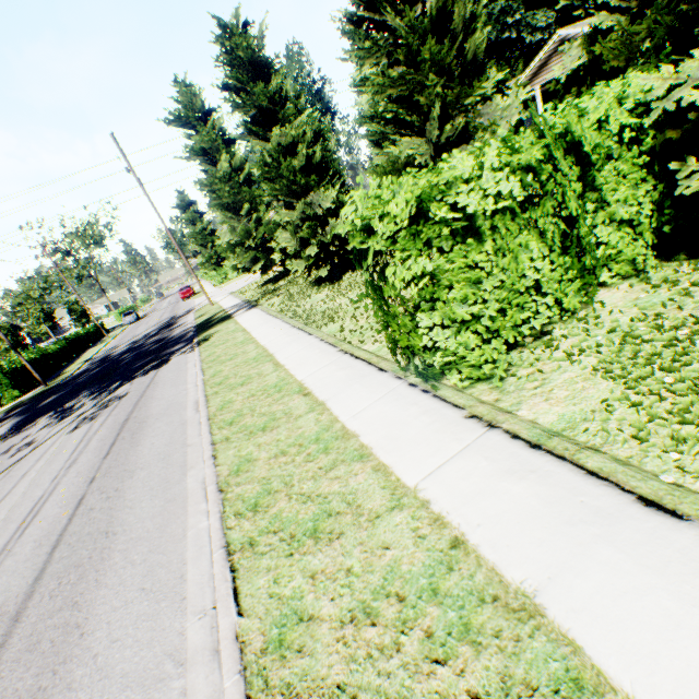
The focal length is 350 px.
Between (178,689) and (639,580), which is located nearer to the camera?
(639,580)

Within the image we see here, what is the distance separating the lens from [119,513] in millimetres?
5590

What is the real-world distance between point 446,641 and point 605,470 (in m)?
1.84

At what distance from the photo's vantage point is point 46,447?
1072 cm

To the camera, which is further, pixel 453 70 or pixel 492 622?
pixel 453 70

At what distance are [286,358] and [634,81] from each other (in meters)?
7.66

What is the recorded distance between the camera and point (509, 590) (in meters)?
2.42

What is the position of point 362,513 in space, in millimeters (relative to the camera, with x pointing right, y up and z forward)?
(126, -1650, 3508)

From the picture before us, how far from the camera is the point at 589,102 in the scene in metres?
4.58

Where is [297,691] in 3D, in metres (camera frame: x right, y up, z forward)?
(-0.36, -2.35, 2.39)

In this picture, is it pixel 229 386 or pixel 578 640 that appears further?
pixel 229 386

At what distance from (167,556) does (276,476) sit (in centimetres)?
157

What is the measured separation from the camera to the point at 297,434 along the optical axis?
5.33 metres

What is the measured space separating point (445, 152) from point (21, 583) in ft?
44.0

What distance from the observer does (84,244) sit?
62.9 meters

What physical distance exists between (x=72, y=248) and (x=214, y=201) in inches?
2378

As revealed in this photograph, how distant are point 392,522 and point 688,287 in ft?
16.6

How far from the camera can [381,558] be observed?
300 cm

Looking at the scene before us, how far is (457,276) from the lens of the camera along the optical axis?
14.3ft

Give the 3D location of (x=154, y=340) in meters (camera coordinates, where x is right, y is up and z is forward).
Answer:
(-12.77, 0.61, 22.89)

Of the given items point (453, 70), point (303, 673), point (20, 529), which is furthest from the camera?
point (453, 70)

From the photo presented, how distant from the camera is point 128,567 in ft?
14.4

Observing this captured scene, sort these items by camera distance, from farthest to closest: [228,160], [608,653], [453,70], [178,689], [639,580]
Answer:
[228,160] → [453,70] → [178,689] → [639,580] → [608,653]
